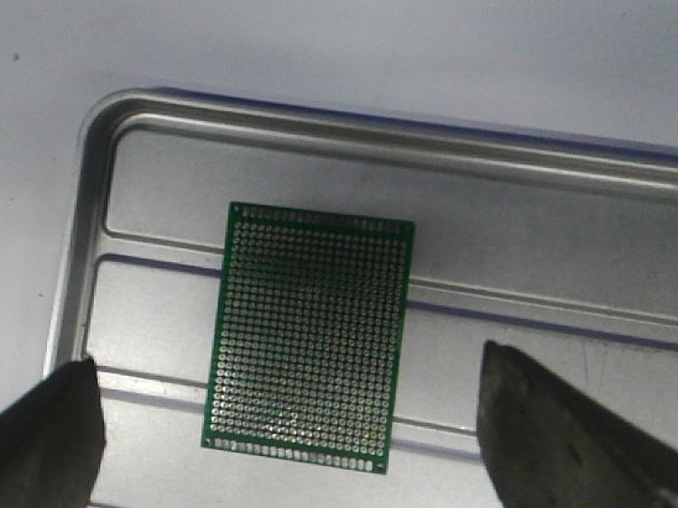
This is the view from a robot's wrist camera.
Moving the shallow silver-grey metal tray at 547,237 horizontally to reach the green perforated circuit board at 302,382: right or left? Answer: Left.
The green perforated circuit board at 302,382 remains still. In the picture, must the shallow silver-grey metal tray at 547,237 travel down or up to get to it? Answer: Down.
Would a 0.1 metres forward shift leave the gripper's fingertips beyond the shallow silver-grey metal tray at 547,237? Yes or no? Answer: Yes.
